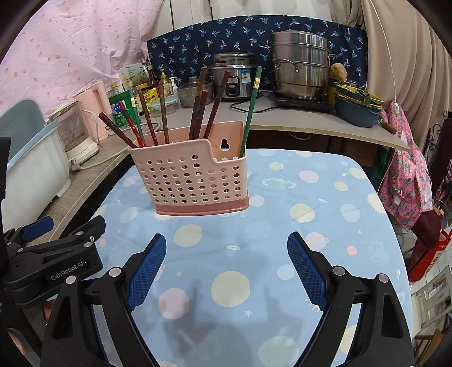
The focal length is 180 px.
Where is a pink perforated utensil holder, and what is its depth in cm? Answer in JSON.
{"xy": [181, 174], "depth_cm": 26.3}
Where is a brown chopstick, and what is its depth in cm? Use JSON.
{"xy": [102, 116], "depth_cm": 18.1}
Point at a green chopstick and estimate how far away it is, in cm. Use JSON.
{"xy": [259, 68], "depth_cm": 21.7}
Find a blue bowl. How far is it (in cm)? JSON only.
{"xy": [361, 116], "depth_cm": 49.7}
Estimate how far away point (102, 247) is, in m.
0.271
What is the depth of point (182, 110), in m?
0.780
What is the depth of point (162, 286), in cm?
21.7
